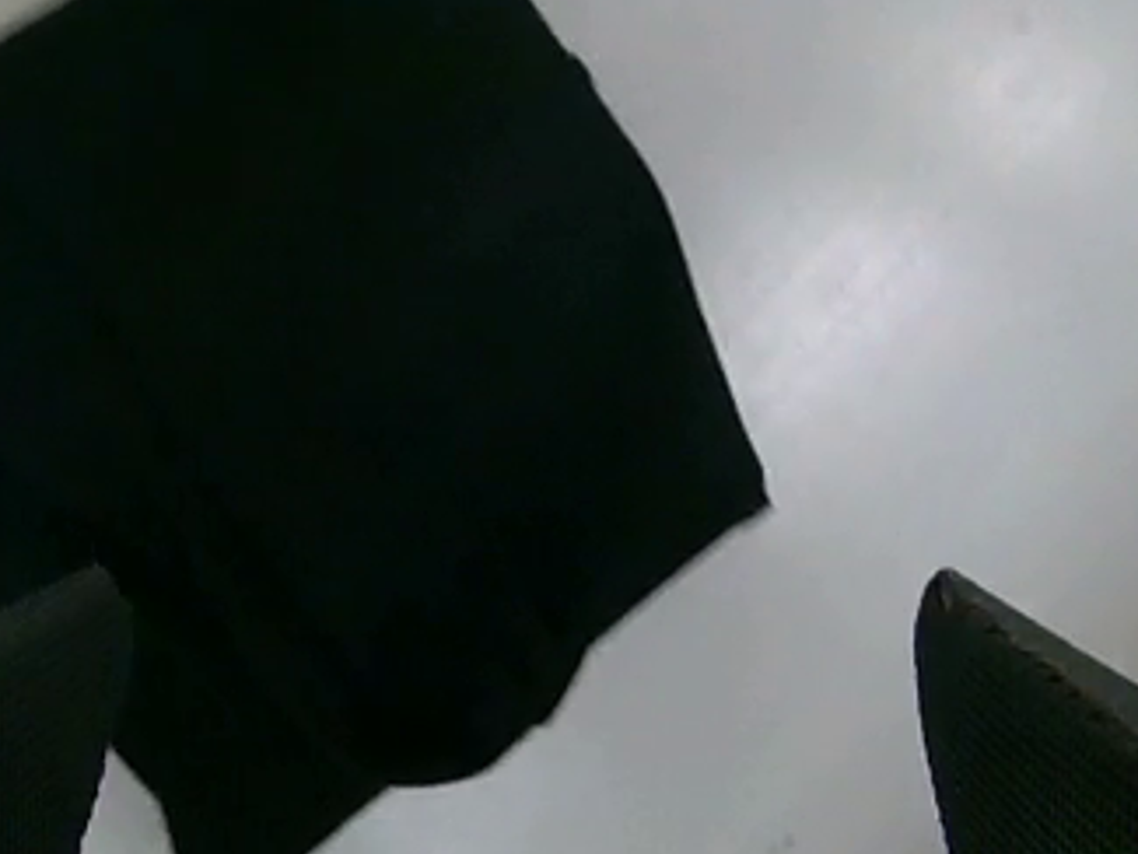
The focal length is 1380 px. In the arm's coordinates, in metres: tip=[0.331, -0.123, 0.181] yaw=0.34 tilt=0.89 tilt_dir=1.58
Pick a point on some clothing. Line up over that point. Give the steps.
Clothing: at (271, 341)
Going straight down, the gripper lands at: (267, 473)
Error right in the picture ~ 0.001 m
Error up in the picture ~ 0.028 m
Picture right, in the arm's axes = (cos(yaw), sin(yaw)) = (cos(0.34), sin(0.34)) = (0.943, 0.333)
Picture up, in the arm's axes = (-sin(yaw), cos(yaw)) = (-0.333, 0.943)
Move = error right * picture right + error up * picture up = 0.001 * (0.943, 0.333) + 0.028 * (-0.333, 0.943) = (-0.008, 0.027) m
New position = tip + move = (0.331, -0.123) + (-0.008, 0.027) = (0.323, -0.096) m
Length of the move = sqrt((-0.008)**2 + 0.027**2) = 0.028 m
Already lined up (within 0.02 m)? 0.028 >= 0.02, so no
